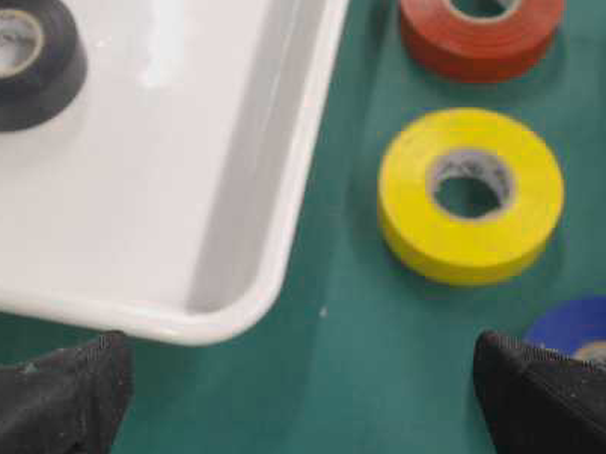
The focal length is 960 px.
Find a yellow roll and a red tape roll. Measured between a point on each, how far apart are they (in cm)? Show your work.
Yellow roll: at (463, 142), depth ≈ 39.7 cm
Red tape roll: at (466, 49), depth ≈ 41.6 cm
Offset across the image ≈ 4.4 cm
Depth offset = 41.6 − 39.7 = 1.9 cm
Distance = √(offset across the image² + depth offset²) = √(4.4² + 1.9²) = 4.8 cm
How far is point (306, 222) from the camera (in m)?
0.40
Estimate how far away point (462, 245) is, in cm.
37.7
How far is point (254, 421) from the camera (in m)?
0.37
